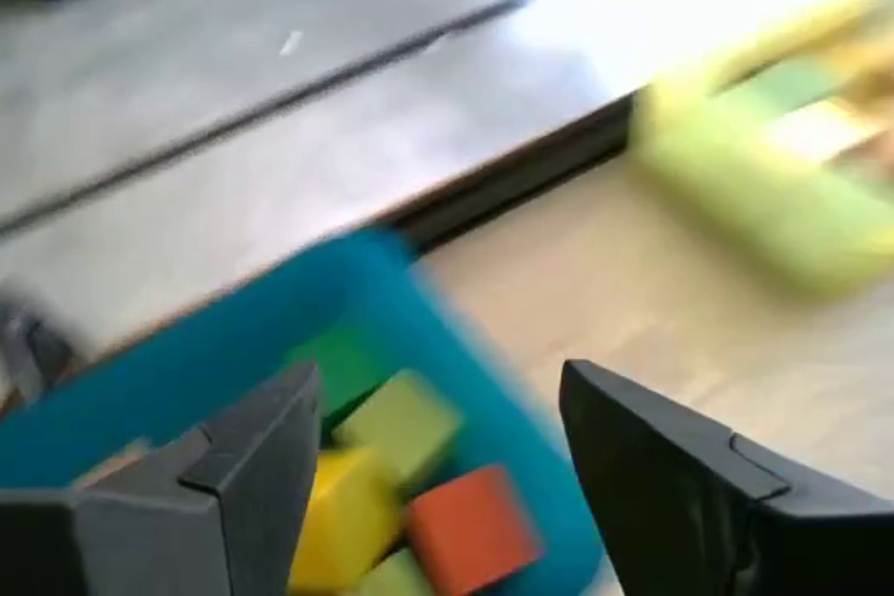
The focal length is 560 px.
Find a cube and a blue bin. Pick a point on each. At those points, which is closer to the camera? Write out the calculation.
Cube: at (472, 535), depth ~ 15.7 cm
Blue bin: at (184, 373), depth ~ 18.4 cm
Comparison: 15.7 < 18.4
Closer: cube
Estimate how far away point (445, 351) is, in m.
0.173
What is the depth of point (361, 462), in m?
0.174
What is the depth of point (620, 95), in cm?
27.9
